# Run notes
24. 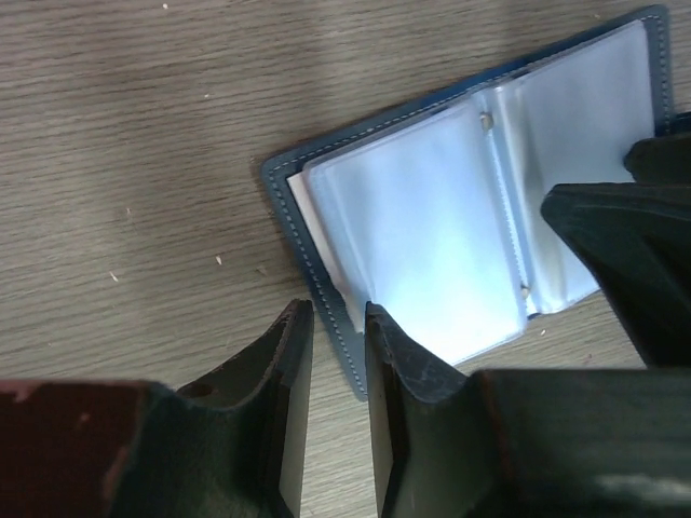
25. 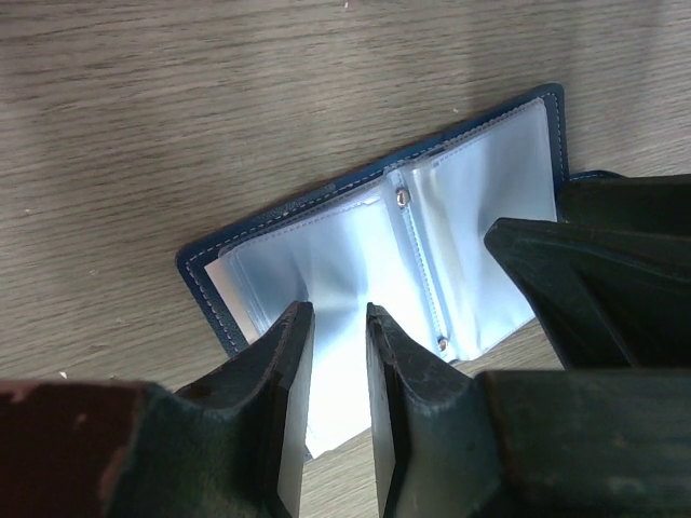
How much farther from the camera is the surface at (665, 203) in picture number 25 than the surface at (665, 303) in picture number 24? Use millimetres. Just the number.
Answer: 28
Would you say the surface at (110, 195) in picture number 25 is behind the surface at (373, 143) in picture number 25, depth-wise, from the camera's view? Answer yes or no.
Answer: no
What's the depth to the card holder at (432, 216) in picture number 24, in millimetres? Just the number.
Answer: 151
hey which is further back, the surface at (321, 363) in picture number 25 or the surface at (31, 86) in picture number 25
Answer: surface at (321, 363) in picture number 25
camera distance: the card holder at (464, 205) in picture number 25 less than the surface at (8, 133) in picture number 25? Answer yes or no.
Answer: no
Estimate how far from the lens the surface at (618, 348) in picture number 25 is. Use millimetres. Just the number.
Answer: 125
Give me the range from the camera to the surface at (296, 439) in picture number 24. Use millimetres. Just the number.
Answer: 92
